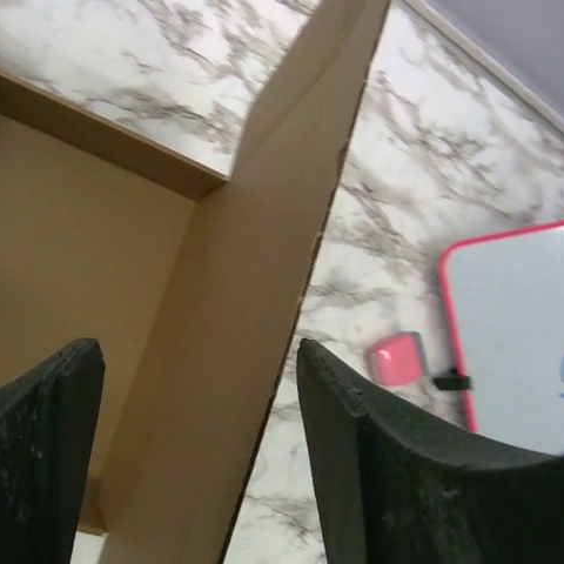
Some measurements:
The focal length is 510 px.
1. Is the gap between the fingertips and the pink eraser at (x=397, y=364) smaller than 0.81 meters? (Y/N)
Y.
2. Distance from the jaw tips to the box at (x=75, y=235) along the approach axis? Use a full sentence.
The forward distance from the fingertips along the gripper's pointing direction to the box at (x=75, y=235) is 201 millimeters.
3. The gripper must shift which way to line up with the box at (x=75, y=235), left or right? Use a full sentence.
The box at (x=75, y=235) lies to the gripper's left.
